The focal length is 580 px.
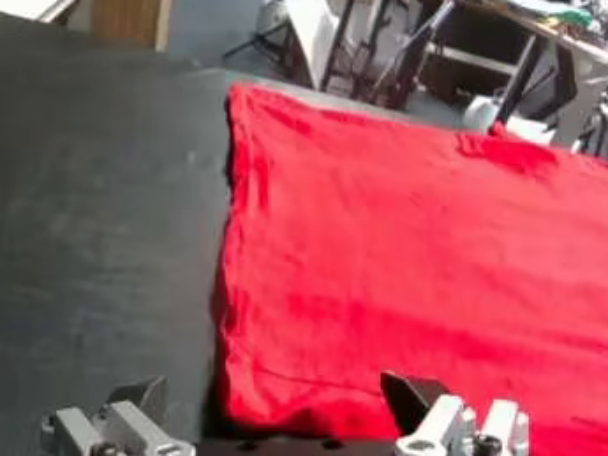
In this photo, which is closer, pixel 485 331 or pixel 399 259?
pixel 485 331

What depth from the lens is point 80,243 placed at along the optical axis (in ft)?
0.998

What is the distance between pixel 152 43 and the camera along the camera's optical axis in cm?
101.2

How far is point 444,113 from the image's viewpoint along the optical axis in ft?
11.942

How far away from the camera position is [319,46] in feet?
10.696

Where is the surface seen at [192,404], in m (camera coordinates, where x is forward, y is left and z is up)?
(0.238, 0.047, -0.074)

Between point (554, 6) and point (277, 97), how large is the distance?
1.672 m

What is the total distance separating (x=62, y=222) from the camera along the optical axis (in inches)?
12.41

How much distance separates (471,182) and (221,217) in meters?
0.271

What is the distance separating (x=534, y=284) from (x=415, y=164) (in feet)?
0.555

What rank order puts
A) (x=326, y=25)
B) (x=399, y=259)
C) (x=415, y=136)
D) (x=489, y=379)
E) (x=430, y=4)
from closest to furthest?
(x=489, y=379)
(x=399, y=259)
(x=415, y=136)
(x=430, y=4)
(x=326, y=25)

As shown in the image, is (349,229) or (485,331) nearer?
(485,331)

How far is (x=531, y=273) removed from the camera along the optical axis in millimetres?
428

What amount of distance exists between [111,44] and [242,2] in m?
4.350

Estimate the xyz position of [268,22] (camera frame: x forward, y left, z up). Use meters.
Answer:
(3.810, 0.237, 1.337)

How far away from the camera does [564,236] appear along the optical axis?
1.634 feet

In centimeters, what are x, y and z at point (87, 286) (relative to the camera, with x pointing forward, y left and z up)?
(27.8, 10.8, -2.9)

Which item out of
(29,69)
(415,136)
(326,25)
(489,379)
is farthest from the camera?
(326,25)

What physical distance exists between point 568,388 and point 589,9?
2605 mm

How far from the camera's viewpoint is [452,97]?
3981mm

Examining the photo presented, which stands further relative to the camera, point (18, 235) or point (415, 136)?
point (415, 136)

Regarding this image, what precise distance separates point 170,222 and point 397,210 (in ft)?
0.598

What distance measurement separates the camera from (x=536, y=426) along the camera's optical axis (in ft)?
0.947
